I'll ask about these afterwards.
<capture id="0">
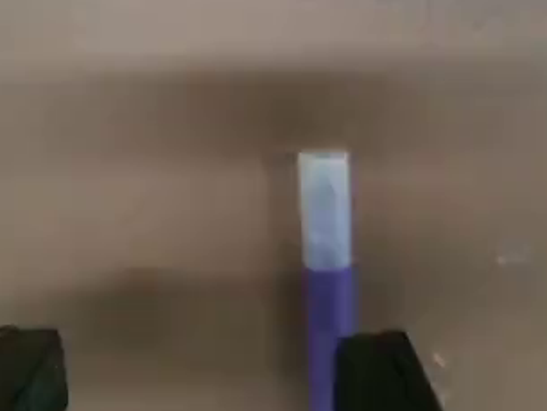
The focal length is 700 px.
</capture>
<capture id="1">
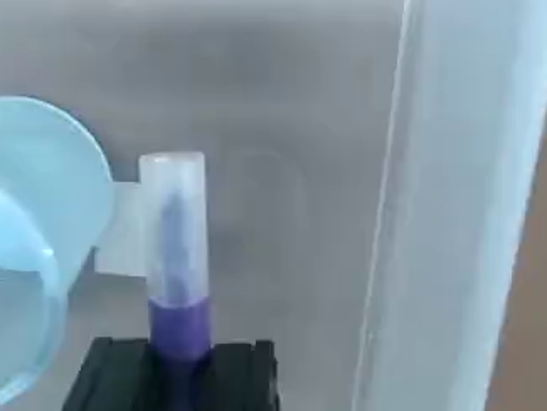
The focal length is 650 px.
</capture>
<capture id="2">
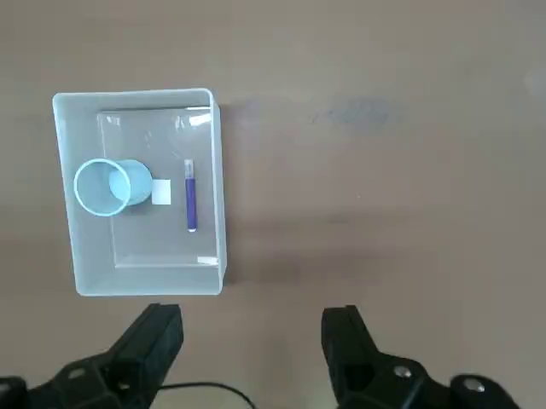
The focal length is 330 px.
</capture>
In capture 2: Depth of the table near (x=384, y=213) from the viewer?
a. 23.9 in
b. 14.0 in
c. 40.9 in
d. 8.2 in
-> a
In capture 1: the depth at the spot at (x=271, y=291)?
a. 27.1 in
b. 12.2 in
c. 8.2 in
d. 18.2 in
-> b
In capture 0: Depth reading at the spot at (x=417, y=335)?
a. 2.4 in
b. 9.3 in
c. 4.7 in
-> b
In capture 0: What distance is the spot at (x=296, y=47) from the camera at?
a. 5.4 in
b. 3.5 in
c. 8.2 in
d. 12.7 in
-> c
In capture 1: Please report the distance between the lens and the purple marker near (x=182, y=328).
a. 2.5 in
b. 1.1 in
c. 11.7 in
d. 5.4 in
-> d
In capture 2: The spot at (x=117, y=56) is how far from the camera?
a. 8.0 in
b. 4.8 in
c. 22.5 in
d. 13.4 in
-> c
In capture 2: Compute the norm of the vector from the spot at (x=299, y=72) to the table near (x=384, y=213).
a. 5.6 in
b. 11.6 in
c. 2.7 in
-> b
